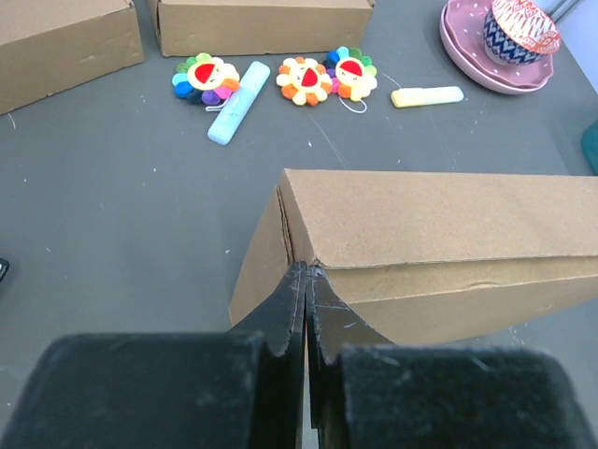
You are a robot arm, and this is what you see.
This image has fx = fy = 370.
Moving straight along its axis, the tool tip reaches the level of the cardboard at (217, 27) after 338 mm.
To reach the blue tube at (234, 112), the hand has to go left.
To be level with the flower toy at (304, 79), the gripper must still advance 324 mm.
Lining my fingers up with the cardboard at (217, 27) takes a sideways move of 99 mm left.
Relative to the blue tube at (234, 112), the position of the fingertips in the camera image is lower.
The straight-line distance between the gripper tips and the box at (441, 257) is 59 mm.
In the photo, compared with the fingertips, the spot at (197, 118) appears higher.
